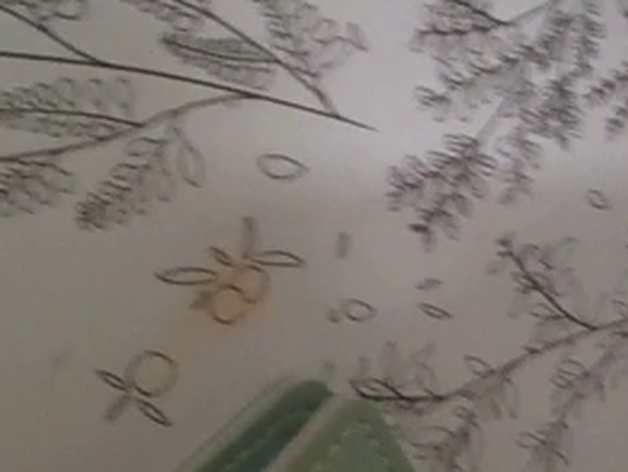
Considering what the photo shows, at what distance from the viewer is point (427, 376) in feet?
0.460

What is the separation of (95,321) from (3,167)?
0.80 inches

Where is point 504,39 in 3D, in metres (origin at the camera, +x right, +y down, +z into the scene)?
(0.028, -0.029, 0.140)

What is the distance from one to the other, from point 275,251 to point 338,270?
10 millimetres

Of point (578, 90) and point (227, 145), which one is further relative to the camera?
point (578, 90)

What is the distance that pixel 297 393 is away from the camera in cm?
12.8

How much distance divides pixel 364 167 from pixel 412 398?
0.118ft

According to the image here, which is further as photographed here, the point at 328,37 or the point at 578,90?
the point at 578,90

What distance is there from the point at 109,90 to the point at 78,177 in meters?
0.010

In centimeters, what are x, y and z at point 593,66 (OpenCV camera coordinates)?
(4.5, -2.7, 15.0)

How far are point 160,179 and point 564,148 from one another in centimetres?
6.8

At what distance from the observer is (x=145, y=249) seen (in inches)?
4.49

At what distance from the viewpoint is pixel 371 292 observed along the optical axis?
13.3cm

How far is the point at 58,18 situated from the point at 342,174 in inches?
1.62

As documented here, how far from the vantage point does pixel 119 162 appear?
0.365 feet

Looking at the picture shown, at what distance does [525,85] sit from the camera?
0.470 ft

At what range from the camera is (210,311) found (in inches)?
4.72

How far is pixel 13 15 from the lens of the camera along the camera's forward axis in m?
0.103

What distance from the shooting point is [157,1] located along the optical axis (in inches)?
4.39

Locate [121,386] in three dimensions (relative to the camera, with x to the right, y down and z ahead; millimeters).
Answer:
(-23, 18, 115)
